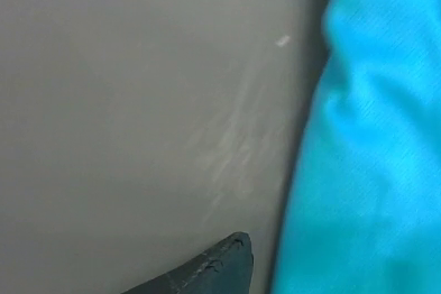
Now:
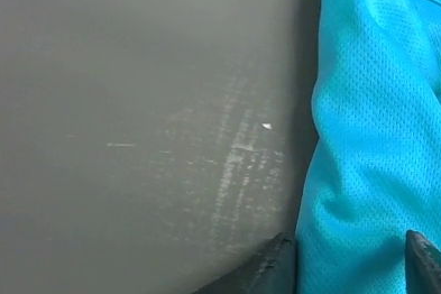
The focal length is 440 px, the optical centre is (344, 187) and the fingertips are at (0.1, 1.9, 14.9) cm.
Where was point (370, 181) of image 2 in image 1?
[376, 87]
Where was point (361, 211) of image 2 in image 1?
[369, 112]
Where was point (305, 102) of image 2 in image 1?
[316, 24]
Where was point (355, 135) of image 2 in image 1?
[363, 44]
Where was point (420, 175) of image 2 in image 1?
[421, 84]
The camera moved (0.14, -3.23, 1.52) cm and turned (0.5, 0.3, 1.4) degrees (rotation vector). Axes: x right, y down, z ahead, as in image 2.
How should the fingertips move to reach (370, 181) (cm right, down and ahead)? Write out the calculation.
Same point in image 1: (376, 87)
Lens distortion: small
With the camera's turn undone = (376, 87) rotated by (-0.5, -0.3, -1.4) degrees = (371, 90)
Shift in y = 90 - 181 = -91 px
Pixels from centre = 90 - 187 = -97 px
Depth = (focal length × move down - pixels from centre × move ahead) / shift = (440 × (-3.23) - (-97) × 1.52) / (-91) = (-1421.2 - (-147.44)) / (-91) = -1273.76 / (-91) = 14.0 cm
Right of the camera = (x - centre x) × depth / focal length = (370 - 344) × 14.0 / 440 = 0.8 cm
Down from the camera = (y - centre y) × depth / focal length = (181 - 187) × 14.0 / 440 = -0.2 cm
From the fingertips = (right, down, depth) - fingertips = (0.8, -0.2, 14.0) - (0.1, 1.9, 14.9) = (0.7, -2.1, -0.9) cm
Between the fingers? no
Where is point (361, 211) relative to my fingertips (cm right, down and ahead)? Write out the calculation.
Same point in image 1: (369, 112)
Lens distortion: small
With the camera's turn undone = (369, 112) rotated by (-0.5, -0.3, -1.4) degrees = (365, 115)
Shift in y = 115 - 211 = -96 px
Pixels from centre = 115 - 187 = -72 px
Depth = (focal length × move down - pixels from centre × move ahead) / shift = (440 × (-3.23) - (-72) × 1.52) / (-96) = (-1421.2 - (-109.44)) / (-96) = -1311.76 / (-96) = 13.7 cm
Right of the camera = (x - centre x) × depth / focal length = (361 - 344) × 13.7 / 440 = 0.5 cm
Down from the camera = (y - centre y) × depth / focal length = (211 - 187) × 13.7 / 440 = 0.7 cm
From the fingertips = (right, down, depth) - fingertips = (0.5, 0.7, 13.7) - (0.1, 1.9, 14.9) = (0.4, -1.2, -1.2) cm
Between the fingers? maybe
